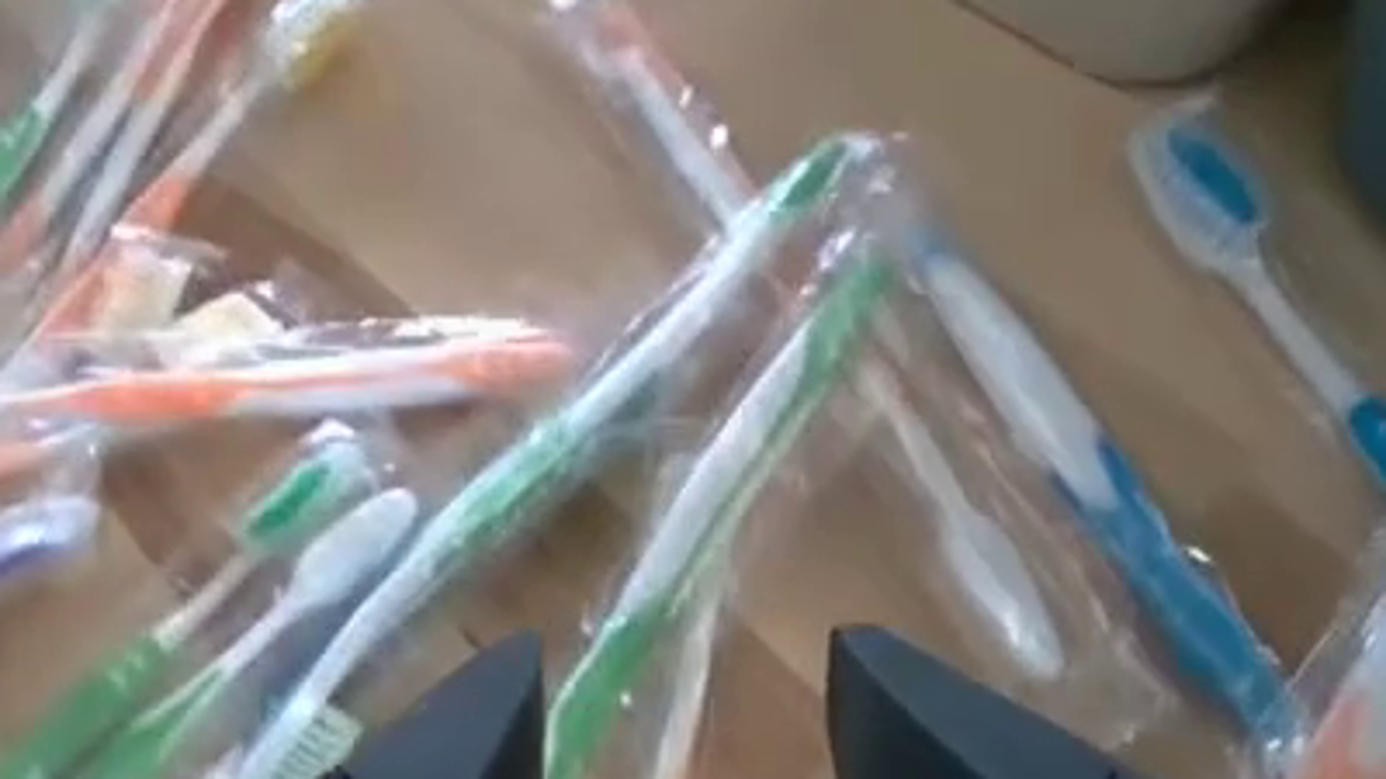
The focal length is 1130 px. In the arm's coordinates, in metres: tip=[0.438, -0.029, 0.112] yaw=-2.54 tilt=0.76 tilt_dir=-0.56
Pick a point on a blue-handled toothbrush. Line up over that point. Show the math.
Blue-handled toothbrush: at (1193, 174)
Where the gripper would land: (868, 756)
Offset right in the picture ≈ 0.070 m
Offset up in the picture ≈ 0.105 m
Picture right, in the arm's axes = (cos(yaw), sin(yaw)) = (cos(-2.54), sin(-2.54)) = (-0.824, -0.566)
Picture up, in the arm's axes = (-sin(yaw), cos(yaw)) = (0.566, -0.824)
Move = offset right × picture right + offset up × picture up = 0.070 × (-0.824, -0.566) + 0.105 × (0.566, -0.824) = (0.002, -0.126) m
Target = tip + move = (0.438, -0.029) + (0.002, -0.126) = (0.440, -0.155) m
Distance to move = √(0.002² + (-0.126)²) = 0.126 m
Lined up before moving (within 0.02 m)? 0.126 ≥ 0.02, so no
